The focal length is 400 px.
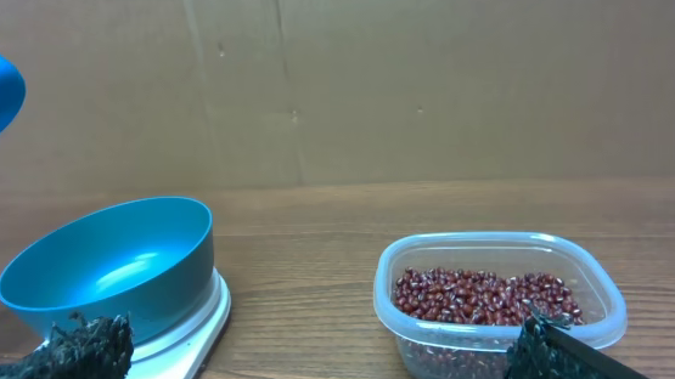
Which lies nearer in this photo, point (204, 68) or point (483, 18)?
point (483, 18)

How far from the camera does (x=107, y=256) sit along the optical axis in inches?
15.33

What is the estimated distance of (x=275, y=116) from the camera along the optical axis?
0.62m

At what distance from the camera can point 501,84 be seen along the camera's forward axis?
0.55 meters

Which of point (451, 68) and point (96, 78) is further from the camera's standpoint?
point (96, 78)

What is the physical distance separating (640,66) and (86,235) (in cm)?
68.4

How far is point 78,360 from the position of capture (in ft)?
0.24

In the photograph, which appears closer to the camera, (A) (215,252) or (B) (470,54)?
(A) (215,252)

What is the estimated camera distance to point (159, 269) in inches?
15.53

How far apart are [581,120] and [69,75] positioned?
31.55 inches

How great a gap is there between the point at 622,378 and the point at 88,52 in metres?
0.77

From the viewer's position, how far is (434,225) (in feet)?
1.64

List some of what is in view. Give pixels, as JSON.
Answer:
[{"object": "clear tub", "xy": [387, 304]}]

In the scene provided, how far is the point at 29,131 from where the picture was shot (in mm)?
705

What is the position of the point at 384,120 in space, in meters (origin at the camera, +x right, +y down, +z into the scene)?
(0.071, -0.103, 0.597)

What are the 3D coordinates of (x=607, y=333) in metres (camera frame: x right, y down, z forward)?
(0.158, 0.085, 0.232)

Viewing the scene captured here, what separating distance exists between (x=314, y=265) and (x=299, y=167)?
0.786 ft

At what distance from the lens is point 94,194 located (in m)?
0.73
